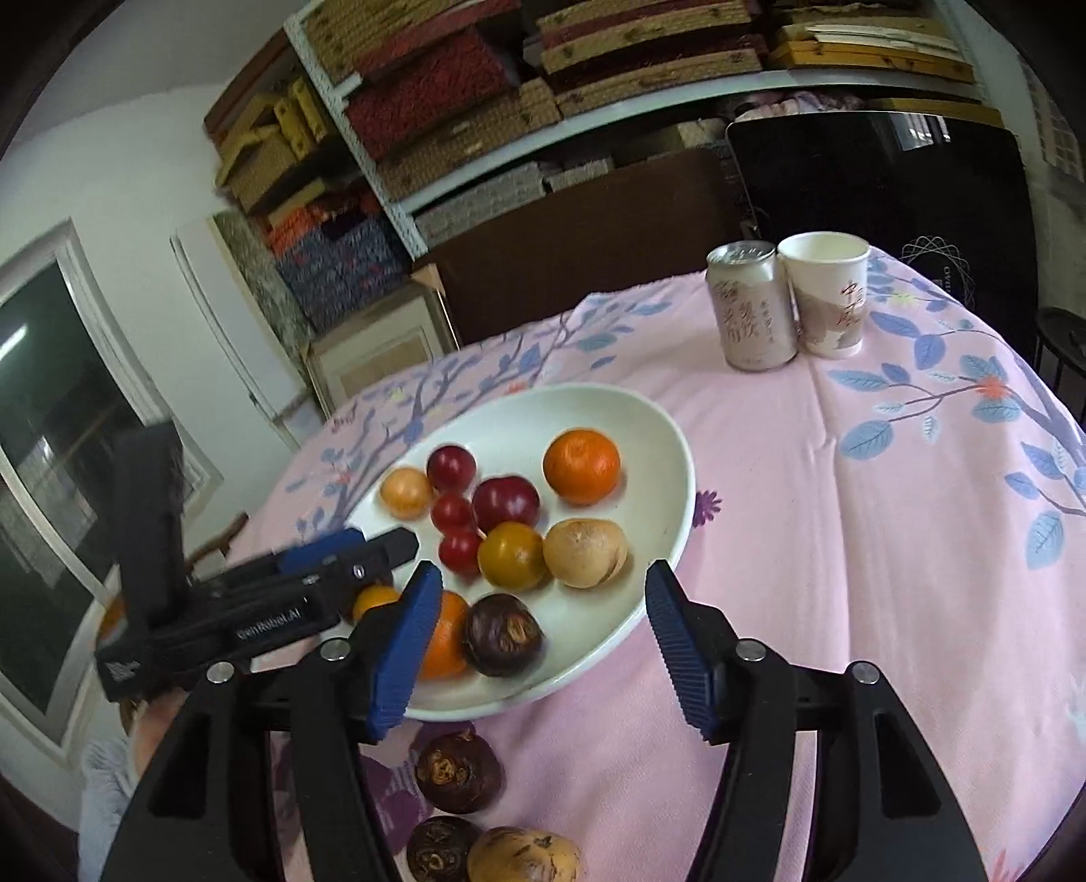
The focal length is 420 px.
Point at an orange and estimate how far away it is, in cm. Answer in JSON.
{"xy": [582, 463], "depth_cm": 23.5}
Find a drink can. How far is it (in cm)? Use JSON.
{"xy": [748, 286], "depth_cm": 24.8}
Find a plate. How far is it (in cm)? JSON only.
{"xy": [507, 433], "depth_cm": 33.4}
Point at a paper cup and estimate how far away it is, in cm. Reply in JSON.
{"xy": [827, 264], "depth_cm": 20.6}
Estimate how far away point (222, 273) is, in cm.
103.5
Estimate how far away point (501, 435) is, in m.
0.336
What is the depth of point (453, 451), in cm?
30.7
